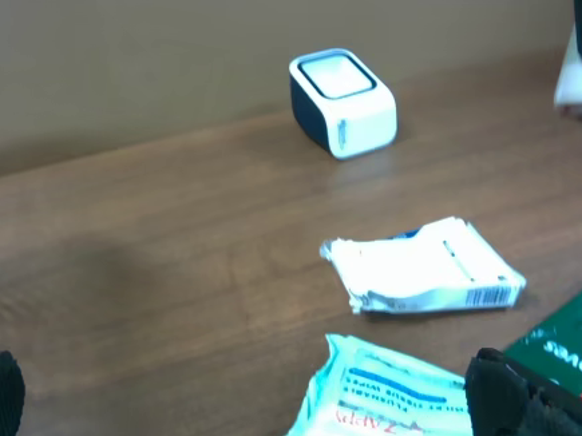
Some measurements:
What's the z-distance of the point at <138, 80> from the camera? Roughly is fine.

0.55 m

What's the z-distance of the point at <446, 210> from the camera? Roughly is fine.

0.41 m

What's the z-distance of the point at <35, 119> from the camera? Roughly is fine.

0.53 m

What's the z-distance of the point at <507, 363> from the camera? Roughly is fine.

0.09 m

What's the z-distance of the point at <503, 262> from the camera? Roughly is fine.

0.32 m

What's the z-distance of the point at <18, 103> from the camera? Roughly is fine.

0.51 m

